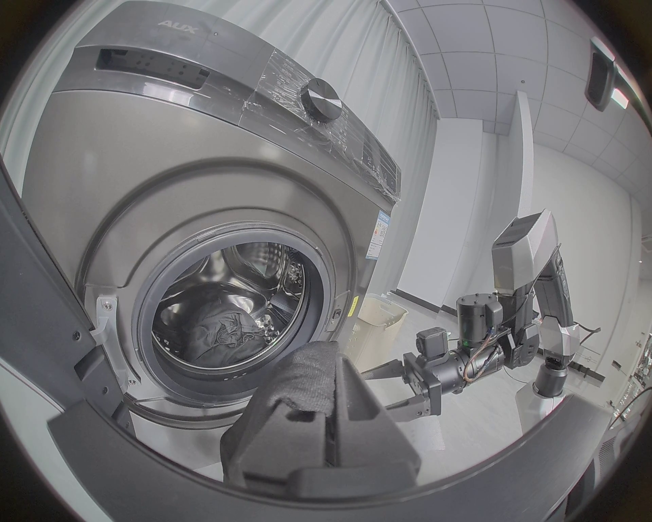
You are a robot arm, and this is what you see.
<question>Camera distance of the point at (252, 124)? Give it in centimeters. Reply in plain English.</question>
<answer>15.1 cm, roughly.</answer>
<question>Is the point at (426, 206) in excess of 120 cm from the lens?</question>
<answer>yes</answer>
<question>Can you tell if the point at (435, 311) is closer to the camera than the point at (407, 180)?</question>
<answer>no</answer>
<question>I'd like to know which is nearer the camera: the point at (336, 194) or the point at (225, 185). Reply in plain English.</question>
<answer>The closer one is the point at (225, 185).</answer>
